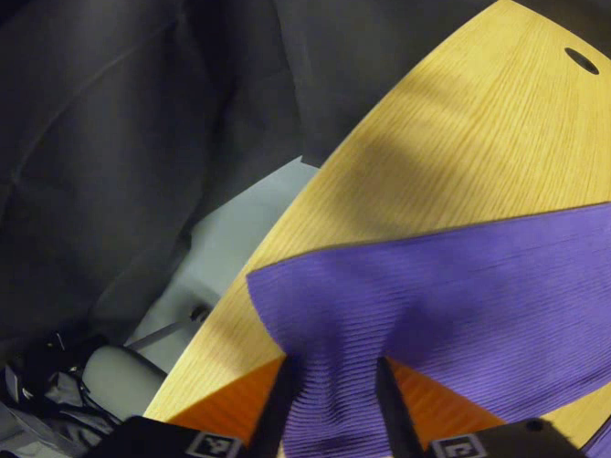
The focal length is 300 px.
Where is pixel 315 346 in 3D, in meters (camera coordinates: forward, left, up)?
(0.131, -0.004, -0.064)

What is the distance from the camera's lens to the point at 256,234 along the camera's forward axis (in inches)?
42.63

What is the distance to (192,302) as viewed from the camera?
104.7 cm

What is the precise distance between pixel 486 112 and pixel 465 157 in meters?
0.049

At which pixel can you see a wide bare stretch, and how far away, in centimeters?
(482, 142), 14.7 centimeters

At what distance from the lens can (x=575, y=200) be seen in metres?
0.128

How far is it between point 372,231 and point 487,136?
0.338 ft

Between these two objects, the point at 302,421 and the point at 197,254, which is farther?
the point at 197,254

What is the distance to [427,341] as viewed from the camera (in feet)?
0.402

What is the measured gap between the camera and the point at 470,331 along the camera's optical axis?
120 millimetres

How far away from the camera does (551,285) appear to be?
0.389 feet

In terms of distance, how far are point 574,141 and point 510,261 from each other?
0.427 feet

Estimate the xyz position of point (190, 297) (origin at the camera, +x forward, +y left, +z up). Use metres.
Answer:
(1.052, 0.456, -0.296)

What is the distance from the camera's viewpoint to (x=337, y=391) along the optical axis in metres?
0.118

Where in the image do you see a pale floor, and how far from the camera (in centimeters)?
(226, 234), 109.4 centimeters

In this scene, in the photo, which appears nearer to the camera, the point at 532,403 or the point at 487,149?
the point at 532,403

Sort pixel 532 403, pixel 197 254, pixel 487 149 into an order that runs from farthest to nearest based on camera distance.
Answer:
pixel 197 254
pixel 487 149
pixel 532 403

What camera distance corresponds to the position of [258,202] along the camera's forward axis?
111.1cm

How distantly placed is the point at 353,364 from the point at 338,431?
0.043 metres

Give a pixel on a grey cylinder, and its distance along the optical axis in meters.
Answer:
(117, 375), 0.375 meters
